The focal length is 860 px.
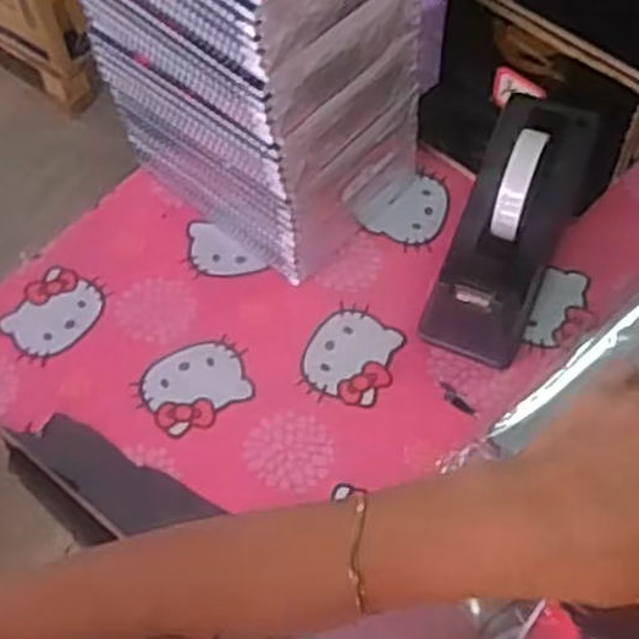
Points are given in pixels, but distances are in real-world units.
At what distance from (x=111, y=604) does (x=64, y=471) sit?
1.138 feet

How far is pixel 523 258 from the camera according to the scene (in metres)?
0.66

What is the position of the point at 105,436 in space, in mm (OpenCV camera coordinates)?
(-163, 90, 666)

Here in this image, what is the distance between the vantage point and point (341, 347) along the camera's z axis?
2.300 ft

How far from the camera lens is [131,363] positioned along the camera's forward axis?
0.70 m

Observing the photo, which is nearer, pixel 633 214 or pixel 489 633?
pixel 489 633

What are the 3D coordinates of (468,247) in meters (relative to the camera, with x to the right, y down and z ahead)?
(0.113, -0.055, 0.652)

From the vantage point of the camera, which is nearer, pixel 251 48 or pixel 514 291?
pixel 251 48

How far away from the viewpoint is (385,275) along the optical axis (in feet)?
2.43

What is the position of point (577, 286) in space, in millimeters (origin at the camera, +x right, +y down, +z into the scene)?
(217, -28, 720)

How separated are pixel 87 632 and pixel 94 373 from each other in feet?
1.28

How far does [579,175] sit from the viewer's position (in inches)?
27.79

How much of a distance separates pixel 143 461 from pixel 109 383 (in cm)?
7.7

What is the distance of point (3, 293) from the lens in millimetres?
752

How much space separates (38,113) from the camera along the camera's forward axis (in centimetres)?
218.0

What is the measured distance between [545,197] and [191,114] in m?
0.28

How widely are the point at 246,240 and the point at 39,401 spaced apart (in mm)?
223

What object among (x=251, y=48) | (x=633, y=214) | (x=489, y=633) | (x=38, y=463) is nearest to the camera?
(x=251, y=48)

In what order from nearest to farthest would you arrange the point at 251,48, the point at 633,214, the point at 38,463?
the point at 251,48 < the point at 38,463 < the point at 633,214

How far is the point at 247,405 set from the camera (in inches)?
26.78

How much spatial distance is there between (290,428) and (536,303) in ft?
0.76

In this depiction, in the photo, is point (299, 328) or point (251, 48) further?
point (299, 328)

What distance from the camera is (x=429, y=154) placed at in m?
0.81
